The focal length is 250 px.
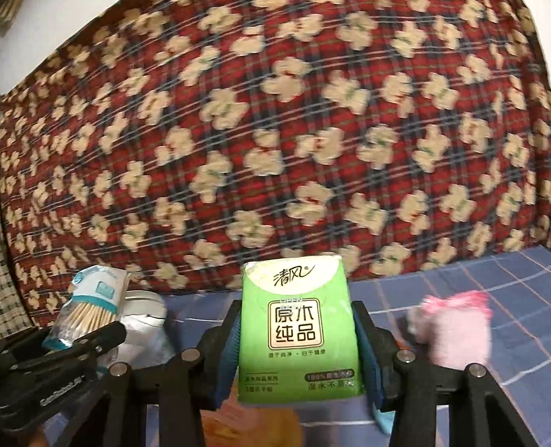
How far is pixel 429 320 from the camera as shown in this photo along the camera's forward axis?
0.219 metres

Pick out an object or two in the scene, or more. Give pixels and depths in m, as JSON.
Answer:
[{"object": "green tissue pack", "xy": [297, 328], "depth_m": 0.095}]

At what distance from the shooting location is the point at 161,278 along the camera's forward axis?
1.583ft

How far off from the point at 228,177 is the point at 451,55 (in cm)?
48.1

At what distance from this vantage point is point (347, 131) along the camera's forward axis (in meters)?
0.371

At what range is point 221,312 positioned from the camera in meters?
0.412

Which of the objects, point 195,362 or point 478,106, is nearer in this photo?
point 195,362

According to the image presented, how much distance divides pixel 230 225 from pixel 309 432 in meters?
0.337

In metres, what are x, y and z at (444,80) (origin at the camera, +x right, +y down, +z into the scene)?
(0.297, -0.270, 0.328)

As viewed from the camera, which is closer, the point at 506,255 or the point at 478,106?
the point at 478,106

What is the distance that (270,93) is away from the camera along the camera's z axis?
35.8 centimetres

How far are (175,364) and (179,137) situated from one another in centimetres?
39.8

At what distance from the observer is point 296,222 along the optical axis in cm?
42.1

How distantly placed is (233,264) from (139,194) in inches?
8.78

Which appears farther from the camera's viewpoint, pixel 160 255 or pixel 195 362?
pixel 160 255

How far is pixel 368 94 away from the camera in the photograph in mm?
353

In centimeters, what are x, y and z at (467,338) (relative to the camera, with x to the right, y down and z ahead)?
(18.9, 11.2, 17.7)

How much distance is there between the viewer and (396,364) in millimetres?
66
